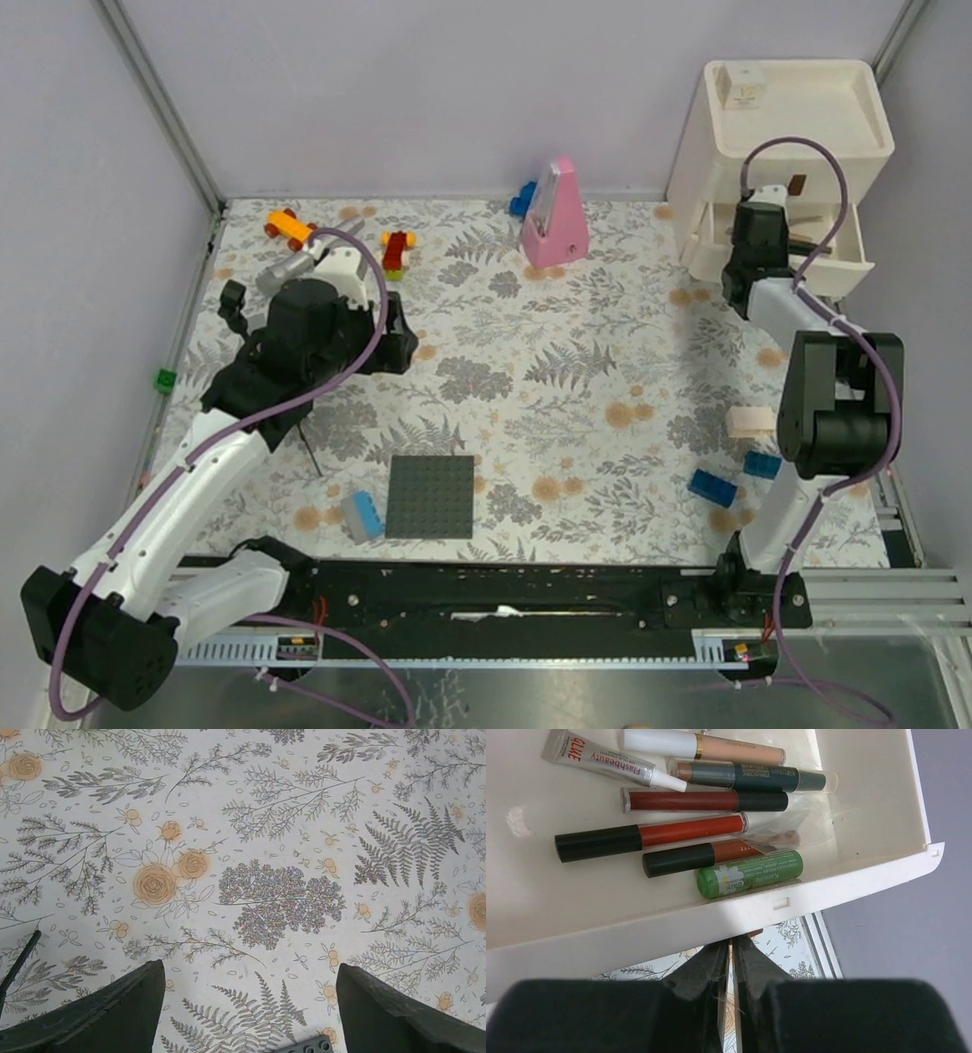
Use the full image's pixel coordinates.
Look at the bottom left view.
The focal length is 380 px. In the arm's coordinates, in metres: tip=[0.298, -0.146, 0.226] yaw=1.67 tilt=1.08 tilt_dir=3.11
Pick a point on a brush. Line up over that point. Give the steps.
Brush: pixel (2, 989)
Where the gripper would land: (198, 990)
Gap right in the image ≈ -0.150 m
Gap up in the image ≈ -0.001 m
Image right, in the arm's axes = (cos(yaw), sin(yaw)) = (cos(1.67), sin(1.67)) = (-0.099, 0.995)
Image up, in the arm's axes = (-sin(yaw), cos(yaw)) = (-0.995, -0.099)
Move = gap right × image right + gap up × image up = -0.150 × (-0.099, 0.995) + (-0.001) × (-0.995, -0.099) = (0.016, -0.149) m
New position = tip + move = (0.298, -0.146) + (0.016, -0.149) = (0.314, -0.295) m
Length of the move = √(0.016² + (-0.149)²) = 0.150 m
Lined up to begin with (within 0.02 m)? 0.150 ≥ 0.02, so no
